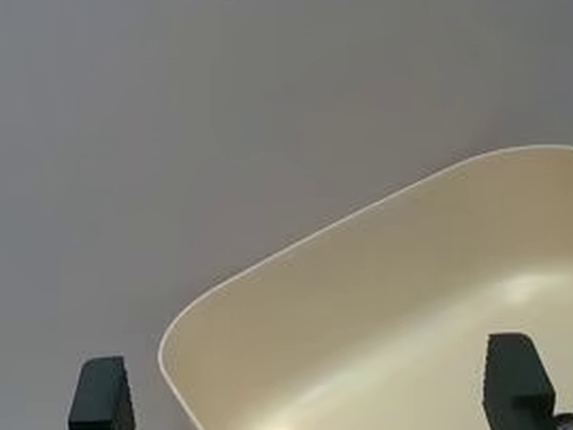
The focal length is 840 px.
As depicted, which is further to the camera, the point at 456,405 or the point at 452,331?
the point at 452,331

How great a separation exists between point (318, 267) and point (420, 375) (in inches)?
2.97

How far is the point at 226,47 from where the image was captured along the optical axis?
378 millimetres

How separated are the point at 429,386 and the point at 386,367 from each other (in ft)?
0.09

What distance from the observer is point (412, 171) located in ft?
1.46

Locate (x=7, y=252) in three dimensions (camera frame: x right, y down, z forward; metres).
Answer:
(-0.119, 0.016, 0.356)

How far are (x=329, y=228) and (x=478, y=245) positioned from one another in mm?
91

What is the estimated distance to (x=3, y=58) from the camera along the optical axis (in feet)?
1.09

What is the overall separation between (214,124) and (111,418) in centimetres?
23.7

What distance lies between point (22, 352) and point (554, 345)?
255 millimetres

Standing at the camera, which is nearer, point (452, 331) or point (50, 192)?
point (50, 192)

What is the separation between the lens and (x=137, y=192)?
0.38 m

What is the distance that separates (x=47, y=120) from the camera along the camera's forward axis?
0.35 m

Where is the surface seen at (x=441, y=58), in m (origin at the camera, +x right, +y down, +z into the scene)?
(0.080, -0.081, 0.434)

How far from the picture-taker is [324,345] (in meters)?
0.43

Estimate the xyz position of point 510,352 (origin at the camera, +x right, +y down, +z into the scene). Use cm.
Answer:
(4.6, 2.8, 17.5)

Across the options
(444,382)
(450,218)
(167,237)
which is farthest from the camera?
(450,218)

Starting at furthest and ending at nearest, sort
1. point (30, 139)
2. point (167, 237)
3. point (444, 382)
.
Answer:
point (444, 382)
point (167, 237)
point (30, 139)

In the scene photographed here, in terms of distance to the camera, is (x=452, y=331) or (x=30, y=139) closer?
(x=30, y=139)

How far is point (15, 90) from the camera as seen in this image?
1.114 feet

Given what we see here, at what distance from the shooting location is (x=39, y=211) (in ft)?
1.17

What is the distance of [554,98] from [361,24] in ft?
0.46

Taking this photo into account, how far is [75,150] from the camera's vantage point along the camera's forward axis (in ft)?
1.18
